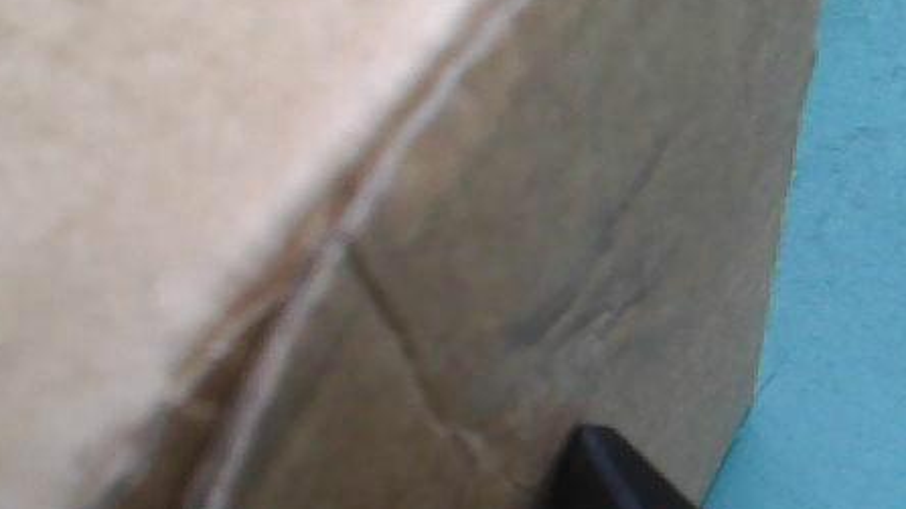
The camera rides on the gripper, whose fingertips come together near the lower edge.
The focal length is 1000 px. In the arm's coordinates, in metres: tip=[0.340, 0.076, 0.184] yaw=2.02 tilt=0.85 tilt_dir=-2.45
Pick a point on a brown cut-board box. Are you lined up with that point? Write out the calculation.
Brown cut-board box: pixel (223, 167)
Where the gripper would land if it went straight down: (383, 493)
Gap right in the picture ≈ 0.006 m, ignoring height (the point only appears left of the landing spot because of the viewpoint)
Gap up in the picture ≈ 0.006 m
Picture right, in the arm's axes = (cos(yaw), sin(yaw)) = (cos(2.02), sin(2.02)) = (-0.434, 0.901)
Picture up, in the arm's axes = (-sin(yaw), cos(yaw)) = (-0.901, -0.434)
Move = gap right × picture right + gap up × picture up = 0.006 × (-0.434, 0.901) + 0.006 × (-0.901, -0.434) = (-0.008, 0.003) m
New position = tip + move = (0.340, 0.076) + (-0.008, 0.003) = (0.332, 0.079) m
Length of the move = √((-0.008)² + 0.003²) = 0.009 m
Lined up (within 0.02 m)? 0.009 < 0.02, so yes
